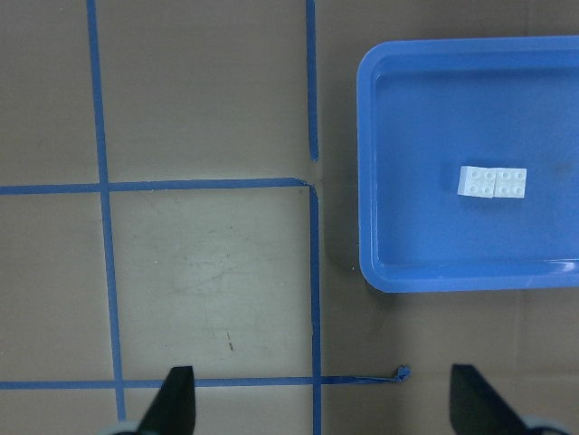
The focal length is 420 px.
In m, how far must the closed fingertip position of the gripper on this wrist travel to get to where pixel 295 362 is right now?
0.367

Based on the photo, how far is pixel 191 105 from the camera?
0.474 meters

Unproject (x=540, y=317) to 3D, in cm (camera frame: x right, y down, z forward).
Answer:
(29.5, 12.0, 49.7)

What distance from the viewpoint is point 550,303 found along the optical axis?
1.625 feet

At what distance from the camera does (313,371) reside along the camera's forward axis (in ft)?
1.667

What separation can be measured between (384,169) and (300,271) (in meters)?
0.152

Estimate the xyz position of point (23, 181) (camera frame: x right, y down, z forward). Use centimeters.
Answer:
(-31.4, -4.1, 48.6)

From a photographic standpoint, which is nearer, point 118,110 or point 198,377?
point 118,110

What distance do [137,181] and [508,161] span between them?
1.401 feet

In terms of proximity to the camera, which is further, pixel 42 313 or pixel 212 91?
pixel 42 313

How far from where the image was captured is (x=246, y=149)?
47.9 cm

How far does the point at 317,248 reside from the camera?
491 mm

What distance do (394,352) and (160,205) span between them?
329 mm

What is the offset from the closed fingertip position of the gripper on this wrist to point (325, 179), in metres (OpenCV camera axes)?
(0.025, -0.101, 0.321)

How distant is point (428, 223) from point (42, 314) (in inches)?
18.58

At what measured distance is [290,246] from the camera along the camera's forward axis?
491mm

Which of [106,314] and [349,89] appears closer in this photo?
[349,89]

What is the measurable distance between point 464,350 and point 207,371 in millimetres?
312

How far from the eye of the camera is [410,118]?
0.471 metres

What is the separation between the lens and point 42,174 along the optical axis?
48.4cm

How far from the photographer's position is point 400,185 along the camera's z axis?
0.480m

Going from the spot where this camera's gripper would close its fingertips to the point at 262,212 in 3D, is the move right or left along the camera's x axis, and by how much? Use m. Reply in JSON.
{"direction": "left", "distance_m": 0.047}

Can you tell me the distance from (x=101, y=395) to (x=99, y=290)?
13.3cm

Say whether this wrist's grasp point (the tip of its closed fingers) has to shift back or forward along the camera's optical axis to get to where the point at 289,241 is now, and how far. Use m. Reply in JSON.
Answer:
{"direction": "forward", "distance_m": 0.330}

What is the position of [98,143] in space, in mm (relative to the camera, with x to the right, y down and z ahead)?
(-224, -84, 480)
